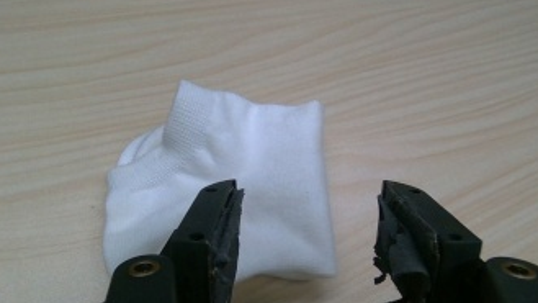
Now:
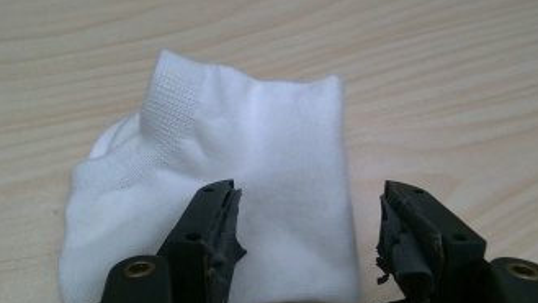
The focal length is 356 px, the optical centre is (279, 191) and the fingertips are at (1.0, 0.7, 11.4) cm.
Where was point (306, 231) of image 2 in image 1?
[293, 220]
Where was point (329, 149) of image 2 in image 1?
[311, 158]
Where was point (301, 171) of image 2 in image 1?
[289, 174]
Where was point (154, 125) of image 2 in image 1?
[175, 138]
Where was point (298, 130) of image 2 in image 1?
[287, 142]
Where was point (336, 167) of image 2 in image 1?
[316, 171]
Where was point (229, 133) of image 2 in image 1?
[233, 145]
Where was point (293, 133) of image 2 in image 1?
[283, 145]
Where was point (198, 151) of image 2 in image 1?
[209, 158]
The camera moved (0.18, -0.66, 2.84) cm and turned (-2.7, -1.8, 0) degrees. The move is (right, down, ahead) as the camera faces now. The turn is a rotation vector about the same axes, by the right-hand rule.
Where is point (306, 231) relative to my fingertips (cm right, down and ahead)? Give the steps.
In image 1: (293, 220)
Lens distortion: small
With the camera's turn undone = (293, 220) rotated by (2.7, 1.8, 0) degrees = (304, 203)
Parallax in y = 203 - 231 = -28 px
Pixels from centre = 203 - 191 = 12 px
Depth = (focal length * move down - pixels from centre * move ahead) / parallax = (356 * (-0.66) - 12 * 2.84) / (-28) = (-234.96 - 34.08) / (-28) = -269.04 / (-28) = 9.6 cm
Right of the camera = (x - centre x) * depth / focal length = (306 - 279) * 9.6 / 356 = 0.7 cm
Down from the camera = (y - centre y) * depth / focal length = (231 - 191) * 9.6 / 356 = 1.1 cm
Offset = (right, down, depth) - fingertips = (0.7, 1.1, 9.6) - (1.0, 0.7, 11.4) = (-0.3, 0.4, -1.8) cm
If I closed now, would that point be between the fingertips? yes
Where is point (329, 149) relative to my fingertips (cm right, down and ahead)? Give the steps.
In image 1: (311, 158)
Lens distortion: small
With the camera's turn undone = (311, 158) rotated by (2.7, 1.8, 0) degrees = (323, 141)
Parallax in y = 141 - 149 = -8 px, too small to triangulate
Estimated depth ~ 10.6 cm
Right of the camera = (x - centre x) * depth / focal length = (329 - 279) * 10.6 / 356 = 1.5 cm
Down from the camera = (y - centre y) * depth / focal length = (149 - 191) * 10.6 / 356 = -1.3 cm
Offset = (right, down, depth) - fingertips = (1.5, -1.3, 10.6) - (1.0, 0.7, 11.4) = (0.5, -2.0, -0.8) cm
If I closed now, would that point be between the fingertips? no
